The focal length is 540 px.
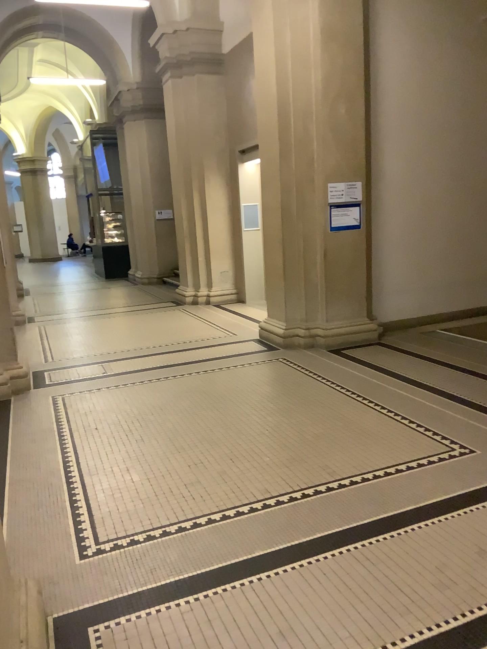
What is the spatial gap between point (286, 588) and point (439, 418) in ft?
6.86

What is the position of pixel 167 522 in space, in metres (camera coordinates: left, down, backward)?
(0.38, 1.03, -2.71)

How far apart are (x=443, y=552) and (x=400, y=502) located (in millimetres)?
433

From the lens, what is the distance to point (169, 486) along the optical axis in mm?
3080

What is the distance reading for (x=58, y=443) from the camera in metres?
3.76

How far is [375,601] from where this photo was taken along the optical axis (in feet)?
6.89

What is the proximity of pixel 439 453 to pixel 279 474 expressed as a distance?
1.00 m

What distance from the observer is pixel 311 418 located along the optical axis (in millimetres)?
4020

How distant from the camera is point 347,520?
2.66 meters

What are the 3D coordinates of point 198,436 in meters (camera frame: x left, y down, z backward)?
(0.32, 0.84, -3.81)

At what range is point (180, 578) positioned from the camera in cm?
229

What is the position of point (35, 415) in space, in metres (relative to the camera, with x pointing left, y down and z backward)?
(1.67, 0.80, -4.36)

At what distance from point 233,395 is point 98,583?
244 cm

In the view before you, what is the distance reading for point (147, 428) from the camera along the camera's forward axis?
3.98 metres

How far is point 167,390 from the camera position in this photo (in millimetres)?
4840

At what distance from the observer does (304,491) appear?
2.95m

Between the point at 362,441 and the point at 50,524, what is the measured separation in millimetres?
1965
